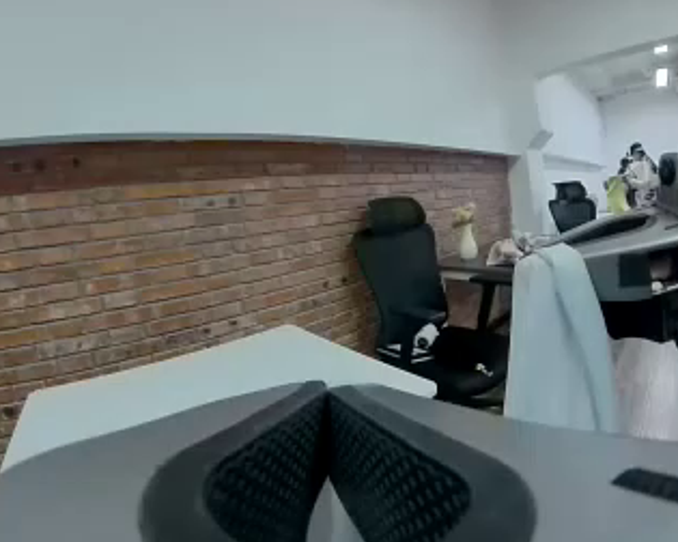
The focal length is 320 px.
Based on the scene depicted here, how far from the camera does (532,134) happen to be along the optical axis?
2.46 metres

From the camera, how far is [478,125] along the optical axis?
208.7 centimetres

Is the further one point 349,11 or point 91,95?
point 349,11

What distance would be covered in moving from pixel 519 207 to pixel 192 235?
2.80 meters

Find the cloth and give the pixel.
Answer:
[560,345]

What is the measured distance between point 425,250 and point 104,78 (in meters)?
1.56

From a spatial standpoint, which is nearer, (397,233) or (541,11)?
(397,233)

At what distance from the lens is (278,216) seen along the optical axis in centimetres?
131.3

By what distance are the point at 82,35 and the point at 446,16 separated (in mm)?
2235

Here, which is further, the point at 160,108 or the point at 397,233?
the point at 397,233

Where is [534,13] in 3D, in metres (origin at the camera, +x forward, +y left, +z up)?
(2.093, -1.790, 2.220)

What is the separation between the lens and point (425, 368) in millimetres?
1338

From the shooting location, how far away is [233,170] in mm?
1173

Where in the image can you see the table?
(184,386)

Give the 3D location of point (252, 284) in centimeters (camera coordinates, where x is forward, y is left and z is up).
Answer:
(126.9, 34.3, -6.0)

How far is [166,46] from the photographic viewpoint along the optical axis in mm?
829

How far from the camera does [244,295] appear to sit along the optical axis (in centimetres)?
124.9

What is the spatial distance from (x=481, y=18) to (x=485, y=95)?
80.8 cm

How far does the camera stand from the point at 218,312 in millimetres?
1187
